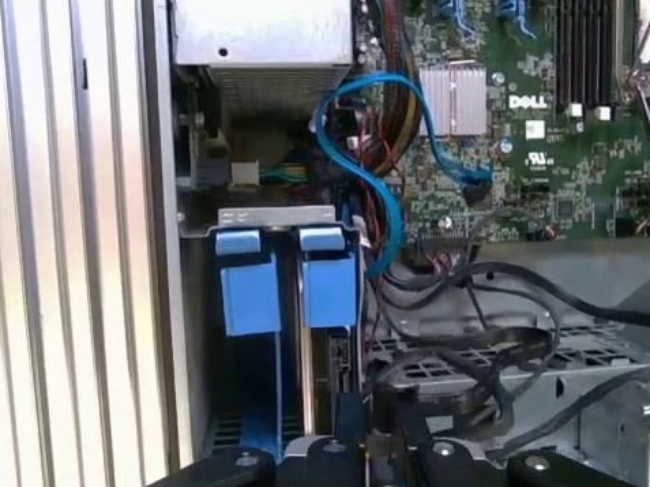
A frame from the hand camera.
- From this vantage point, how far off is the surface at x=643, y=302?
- Somewhere near 31.9 centimetres.
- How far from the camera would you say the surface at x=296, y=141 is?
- Around 30.1 centimetres.
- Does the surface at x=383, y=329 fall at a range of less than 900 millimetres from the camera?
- Yes.
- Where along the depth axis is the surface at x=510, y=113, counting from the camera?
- Its depth is about 35.2 centimetres.
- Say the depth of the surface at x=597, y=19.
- 35.2 centimetres, roughly.
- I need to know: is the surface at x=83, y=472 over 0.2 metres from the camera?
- Yes.
